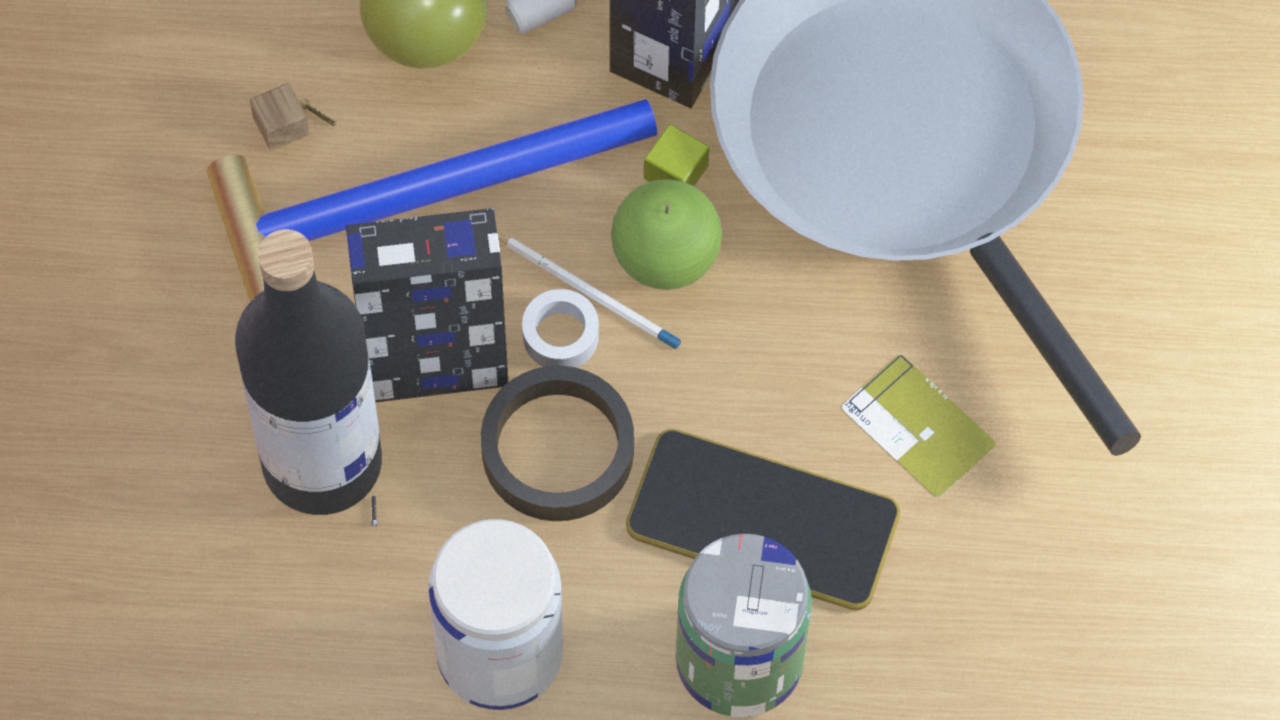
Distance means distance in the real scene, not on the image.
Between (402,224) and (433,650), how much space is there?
272mm

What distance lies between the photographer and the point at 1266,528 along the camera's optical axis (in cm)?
240.5

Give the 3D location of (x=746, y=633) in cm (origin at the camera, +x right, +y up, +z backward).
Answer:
(6.2, -15.9, -224.6)

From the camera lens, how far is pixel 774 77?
2526 millimetres

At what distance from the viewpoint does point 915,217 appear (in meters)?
2.486

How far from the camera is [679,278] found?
2.429 meters

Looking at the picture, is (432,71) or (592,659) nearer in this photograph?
(592,659)

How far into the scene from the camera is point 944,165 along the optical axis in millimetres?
2501

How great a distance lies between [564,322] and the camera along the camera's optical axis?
245.8 centimetres

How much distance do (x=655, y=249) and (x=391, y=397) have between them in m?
0.191

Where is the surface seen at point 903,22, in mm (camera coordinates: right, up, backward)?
(174, 222, -2543)

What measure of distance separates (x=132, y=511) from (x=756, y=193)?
1.445 ft

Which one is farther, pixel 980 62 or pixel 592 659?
pixel 980 62

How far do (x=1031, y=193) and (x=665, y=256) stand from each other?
0.797 feet

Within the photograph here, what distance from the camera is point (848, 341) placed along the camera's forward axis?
245.4 cm

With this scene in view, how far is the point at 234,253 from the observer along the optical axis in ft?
8.067

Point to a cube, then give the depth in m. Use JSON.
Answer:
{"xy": [279, 116], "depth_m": 2.484}
